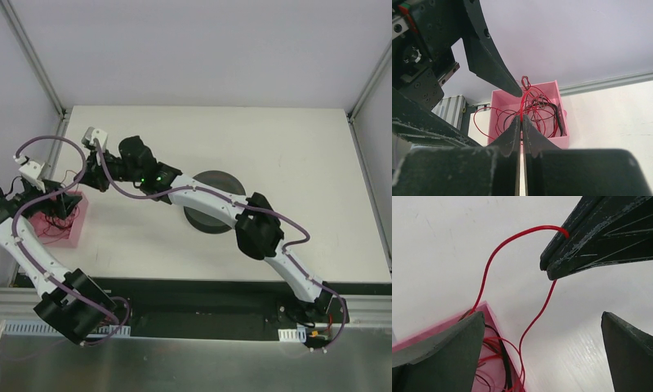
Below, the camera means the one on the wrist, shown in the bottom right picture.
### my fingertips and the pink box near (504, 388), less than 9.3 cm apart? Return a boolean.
False

